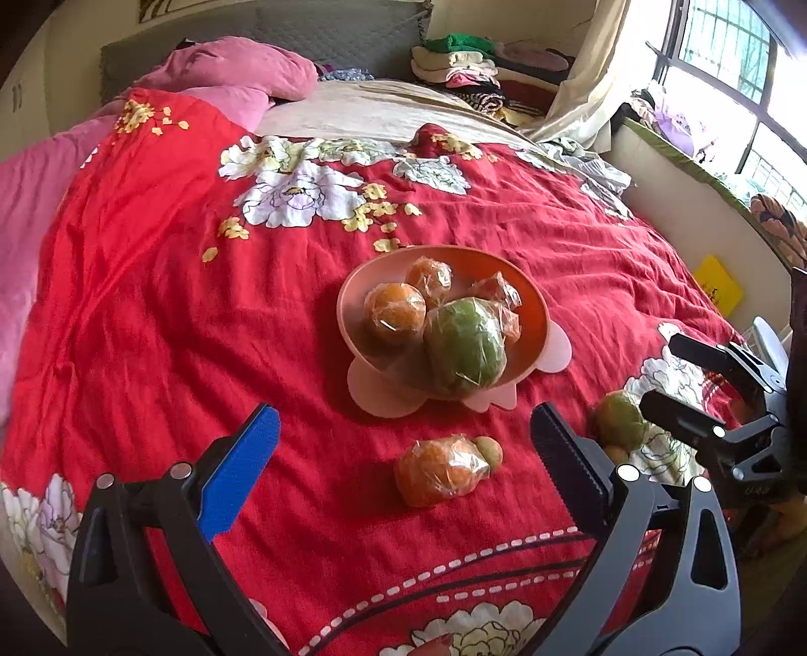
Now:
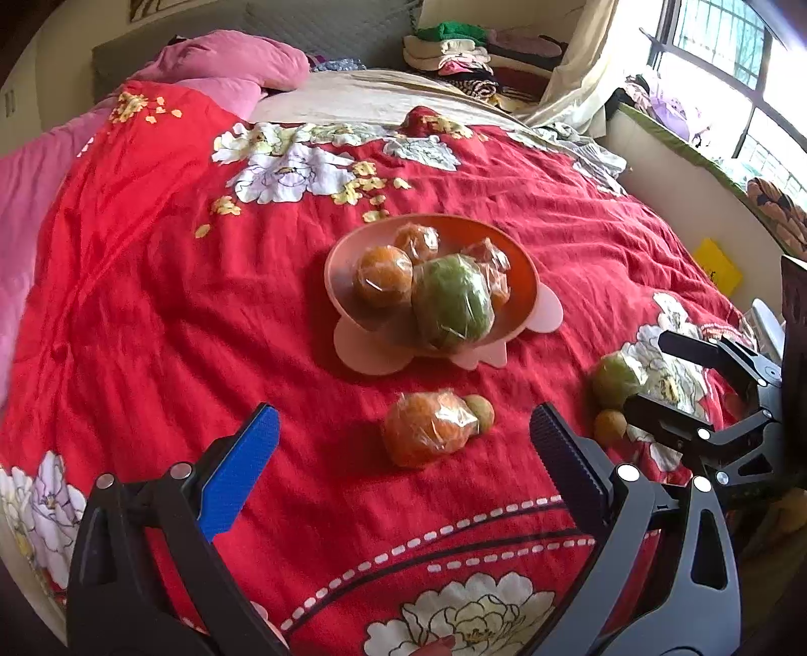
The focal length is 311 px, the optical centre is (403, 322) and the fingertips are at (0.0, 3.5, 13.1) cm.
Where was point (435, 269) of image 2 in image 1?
[450, 314]
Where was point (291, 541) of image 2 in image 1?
[306, 573]
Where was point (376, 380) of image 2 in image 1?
[390, 423]
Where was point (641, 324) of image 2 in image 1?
[646, 357]
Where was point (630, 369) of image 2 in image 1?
[634, 406]
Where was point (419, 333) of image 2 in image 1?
[433, 375]
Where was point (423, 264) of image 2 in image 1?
[437, 306]
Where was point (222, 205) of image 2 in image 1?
[230, 228]
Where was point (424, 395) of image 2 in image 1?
[438, 443]
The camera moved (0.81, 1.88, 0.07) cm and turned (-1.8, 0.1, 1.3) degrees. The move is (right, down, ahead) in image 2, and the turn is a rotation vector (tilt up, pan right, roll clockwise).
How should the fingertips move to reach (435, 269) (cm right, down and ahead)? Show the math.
Match in image 1: (450, 314)
Lens distortion: small
Corrected for the turn = (450, 314) rotated by (1.8, -0.1, -1.3) degrees = (449, 303)
Shift in y = 303 − 269 = 34 px
Pixels from centre = 303 − 322 = -19 px
Depth = (focal length × move down − pixels from centre × move ahead) ÷ shift = (311 × 1.88 − (-19) × 0.07) ÷ 34 = (584.68 − (-1.33)) ÷ 34 = 586.01 ÷ 34 = 17.2 cm
Right of the camera = (x − centre x) × depth ÷ focal length = (435 − 403) × 17.2 ÷ 311 = 1.8 cm
Down from the camera = (y − centre y) × depth ÷ focal length = (269 − 322) × 17.2 ÷ 311 = -2.9 cm
From the fingertips = (right, down, depth) − fingertips = (1.8, -2.9, 17.2) − (0.0, 3.5, 13.1) = (1.8, -6.4, 4.1) cm
Between the fingers? no
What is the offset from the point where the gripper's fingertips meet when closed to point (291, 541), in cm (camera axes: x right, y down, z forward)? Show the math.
Match in image 1: (306, 573)
Lens distortion: significant, but it mostly cancels in the depth
Corrected for the turn = (306, 573) rotated by (1.8, -0.1, -1.3) degrees = (313, 559)
Shift in x = 313 − 291 = 22 px
Pixels from centre = 313 − 403 = -90 px
Depth = (focal length × move right − pixels from centre × move ahead) ÷ shift = (311 × 0.81 − (-90) × 0.07) ÷ 22 = (251.91 − (-6.3)) ÷ 22 = 258.21 ÷ 22 = 11.7 cm
Right of the camera ≈ -5.5 cm
Down from the camera ≈ 10.7 cm
From the fingertips = (right, down, depth) − fingertips = (-5.5, 10.7, 11.7) − (0.0, 3.5, 13.1) = (-5.5, 7.2, -1.4) cm
Between the fingers? no
